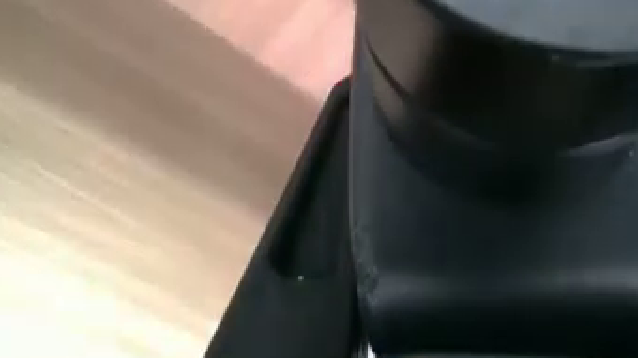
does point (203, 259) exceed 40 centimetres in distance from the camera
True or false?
True.
